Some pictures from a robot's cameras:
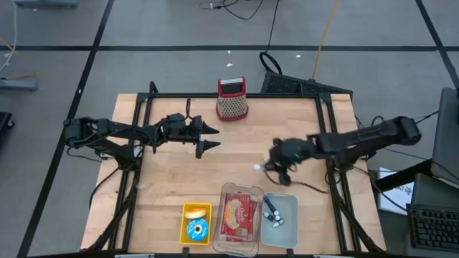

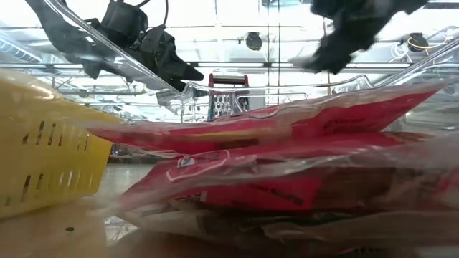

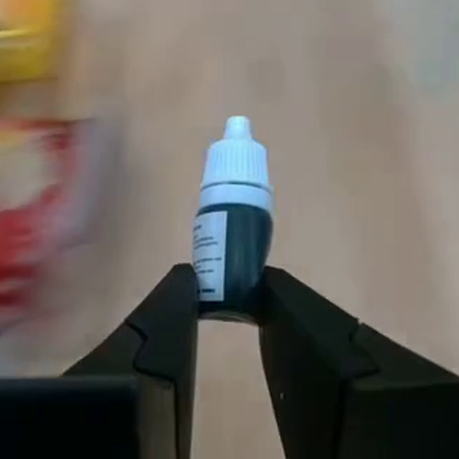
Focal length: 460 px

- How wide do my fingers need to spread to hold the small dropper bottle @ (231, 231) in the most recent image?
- About 1.7 cm
